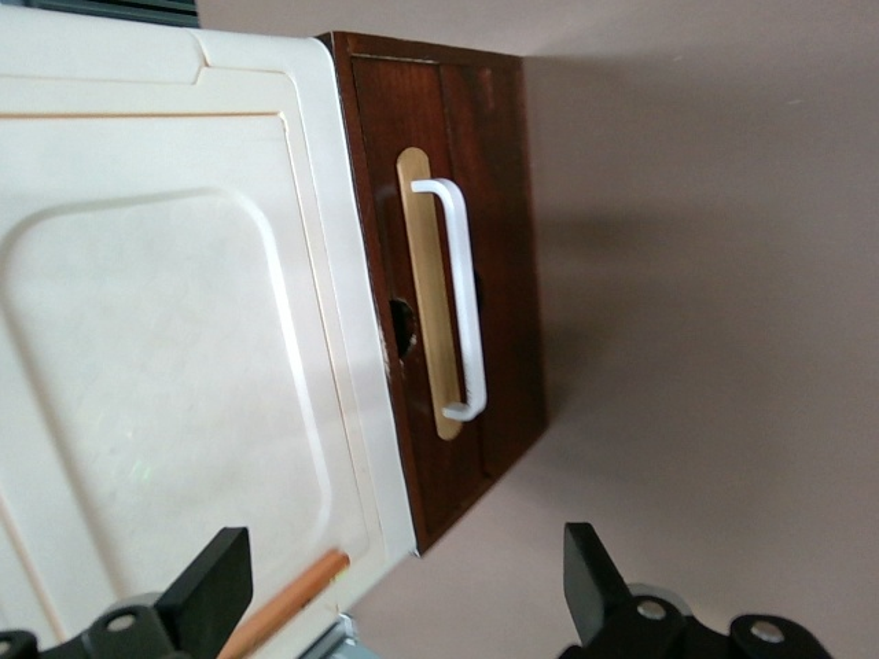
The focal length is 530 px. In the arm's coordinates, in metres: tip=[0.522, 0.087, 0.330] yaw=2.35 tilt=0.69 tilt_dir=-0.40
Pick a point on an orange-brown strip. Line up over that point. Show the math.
Orange-brown strip: pixel (289, 604)
Spot straight below the gripper: (687, 262)
Gap right in the picture ≈ -0.111 m
Gap up in the picture ≈ -0.142 m
Picture right, in the arm's axes = (cos(yaw), sin(yaw)) = (cos(2.35), sin(2.35)) = (-0.703, 0.711)
Picture up, in the arm's axes = (-sin(yaw), cos(yaw)) = (-0.711, -0.703)
Move = gap right * picture right + gap up * picture up = -0.111 * (-0.703, 0.711) + (-0.142) * (-0.711, -0.703) = (0.179, 0.021) m
Goal = tip + move = (0.522, 0.087) + (0.179, 0.021) = (0.701, 0.108) m
Distance to move = sqrt(0.179^2 + 0.021^2) = 0.180 m
Lined up already (within 0.02 m)? 0.180 >= 0.02, so no
